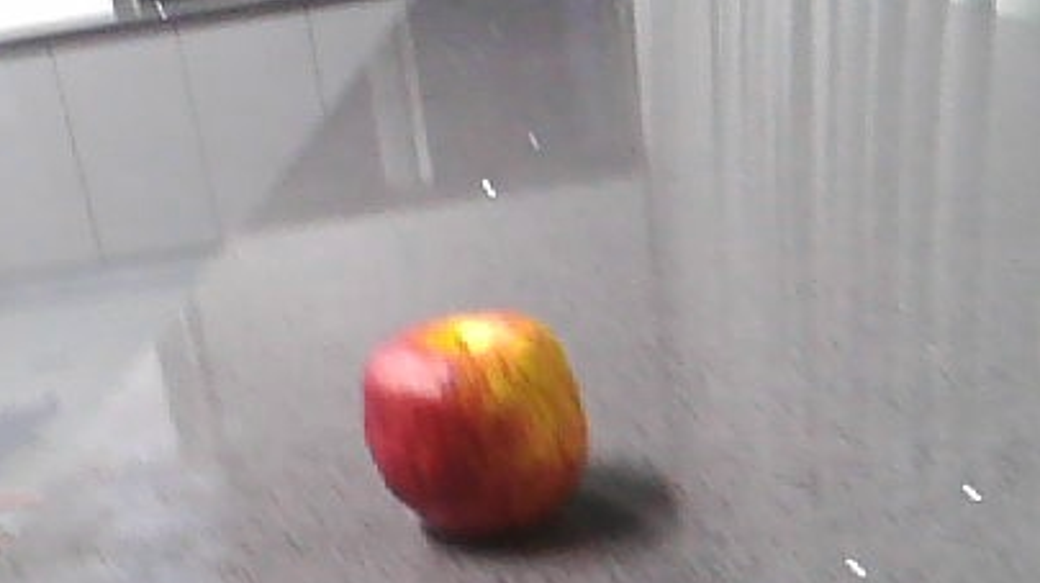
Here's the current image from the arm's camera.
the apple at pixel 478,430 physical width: 6.7 cm.
